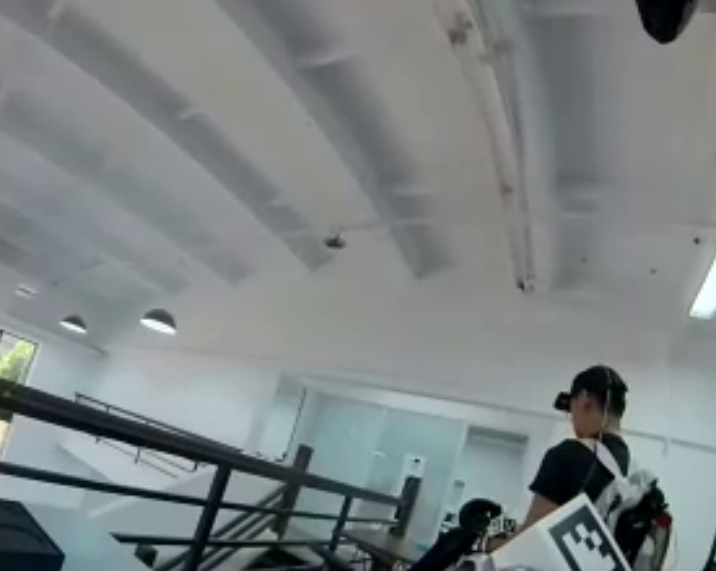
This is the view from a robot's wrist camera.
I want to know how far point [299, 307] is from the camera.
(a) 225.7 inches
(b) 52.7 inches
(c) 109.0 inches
(a)
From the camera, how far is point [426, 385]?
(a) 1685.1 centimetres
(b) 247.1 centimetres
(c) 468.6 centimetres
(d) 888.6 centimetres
(c)
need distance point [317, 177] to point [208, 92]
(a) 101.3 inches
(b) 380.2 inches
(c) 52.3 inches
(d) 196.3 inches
(c)
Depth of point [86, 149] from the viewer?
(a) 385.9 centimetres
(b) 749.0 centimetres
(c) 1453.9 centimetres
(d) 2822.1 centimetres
(a)
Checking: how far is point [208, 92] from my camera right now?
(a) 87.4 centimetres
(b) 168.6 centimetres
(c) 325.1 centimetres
(c)
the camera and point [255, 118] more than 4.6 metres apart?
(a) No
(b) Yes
(a)
